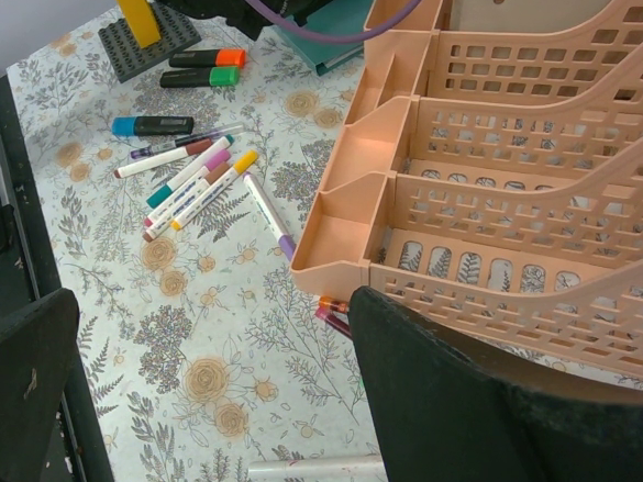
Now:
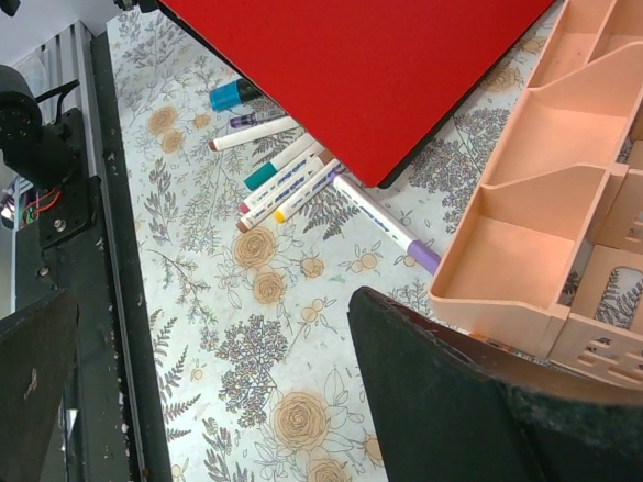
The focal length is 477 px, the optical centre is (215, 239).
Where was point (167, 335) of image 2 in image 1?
[90, 332]
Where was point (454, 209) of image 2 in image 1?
[305, 211]
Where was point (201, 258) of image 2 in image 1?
[114, 266]
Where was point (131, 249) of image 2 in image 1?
[48, 266]
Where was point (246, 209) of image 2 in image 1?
[150, 223]
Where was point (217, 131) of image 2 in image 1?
[119, 162]
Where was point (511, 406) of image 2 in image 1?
on the gripper
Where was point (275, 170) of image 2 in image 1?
[171, 191]
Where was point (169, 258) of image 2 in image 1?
[86, 269]
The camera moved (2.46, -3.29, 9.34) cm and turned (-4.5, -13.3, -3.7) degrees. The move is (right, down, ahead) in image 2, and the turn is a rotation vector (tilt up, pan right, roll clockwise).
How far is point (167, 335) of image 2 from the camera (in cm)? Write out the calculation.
In image 1: (90, 332)
Lens distortion: small
Corrected for the turn = (90, 332) rotated by (4.5, 13.3, 3.7) degrees = (200, 287)
Shift in y = 287 - 335 = -48 px
Pixels from centre = 287 - 239 = 48 px
Depth = (focal length * move down - pixels from centre * move ahead) / shift = (477 * (-3.29) - 48 * 9.34) / (-48) = (-1569.33 - 448.32) / (-48) = -2017.65 / (-48) = 42.0 cm
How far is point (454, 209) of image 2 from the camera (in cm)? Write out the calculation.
In image 1: (305, 211)
Lens distortion: small
Corrected for the turn = (305, 211) rotated by (4.5, 13.3, 3.7) degrees = (432, 180)
Shift in y = 180 - 209 = -29 px
Pixels from centre = 180 - 239 = -59 px
Depth = (focal length * move down - pixels from centre * move ahead) / shift = (477 * (-3.29) - (-59) * 9.34) / (-29) = (-1569.33 - (-551.06)) / (-29) = -1018.27 / (-29) = 35.1 cm
